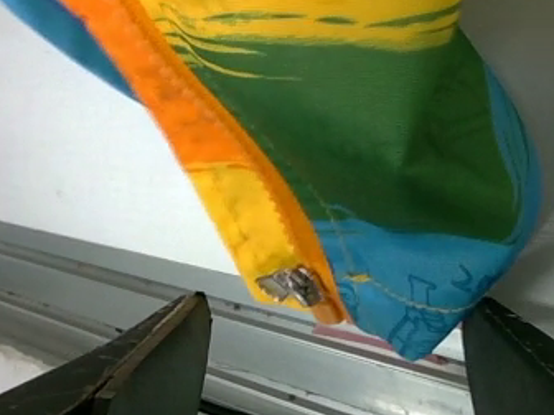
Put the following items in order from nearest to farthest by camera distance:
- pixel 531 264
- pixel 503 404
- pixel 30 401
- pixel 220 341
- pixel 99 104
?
pixel 30 401 → pixel 503 404 → pixel 531 264 → pixel 99 104 → pixel 220 341

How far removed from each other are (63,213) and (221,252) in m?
0.075

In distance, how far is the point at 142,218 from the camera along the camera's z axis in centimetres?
20.8

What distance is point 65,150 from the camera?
0.719 ft

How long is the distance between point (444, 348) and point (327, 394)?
5.1 cm

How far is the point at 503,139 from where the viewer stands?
106mm

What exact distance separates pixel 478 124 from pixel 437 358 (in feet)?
0.285

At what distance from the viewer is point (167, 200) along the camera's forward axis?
19.6 cm

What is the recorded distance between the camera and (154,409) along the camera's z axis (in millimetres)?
110

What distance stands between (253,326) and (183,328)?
0.282ft

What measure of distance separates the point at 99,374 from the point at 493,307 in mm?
76

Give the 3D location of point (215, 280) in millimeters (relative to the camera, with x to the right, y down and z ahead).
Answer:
(-20, 24, 216)

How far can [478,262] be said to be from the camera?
0.363 feet

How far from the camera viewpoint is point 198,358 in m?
0.142

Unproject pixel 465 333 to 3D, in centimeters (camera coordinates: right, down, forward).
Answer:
(4.2, 2.8, 14.2)

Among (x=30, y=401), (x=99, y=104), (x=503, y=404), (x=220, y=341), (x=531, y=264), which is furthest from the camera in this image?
(x=220, y=341)

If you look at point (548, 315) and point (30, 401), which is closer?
point (30, 401)

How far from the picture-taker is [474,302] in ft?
0.387

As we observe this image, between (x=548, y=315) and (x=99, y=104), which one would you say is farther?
(x=99, y=104)

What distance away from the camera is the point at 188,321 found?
133 mm

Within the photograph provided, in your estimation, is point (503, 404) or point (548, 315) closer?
point (503, 404)

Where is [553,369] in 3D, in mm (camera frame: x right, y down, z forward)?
(40, 24, 91)
